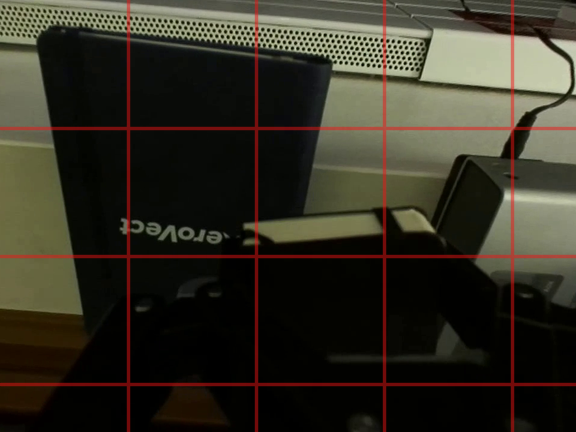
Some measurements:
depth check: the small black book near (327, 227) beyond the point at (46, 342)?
No.
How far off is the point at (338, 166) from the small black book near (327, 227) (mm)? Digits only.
113
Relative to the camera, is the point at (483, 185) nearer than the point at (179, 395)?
Yes.
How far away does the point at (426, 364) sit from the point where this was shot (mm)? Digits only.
98
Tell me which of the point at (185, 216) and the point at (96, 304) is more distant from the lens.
point at (96, 304)
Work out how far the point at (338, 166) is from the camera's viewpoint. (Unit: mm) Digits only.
264
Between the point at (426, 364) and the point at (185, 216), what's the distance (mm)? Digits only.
185
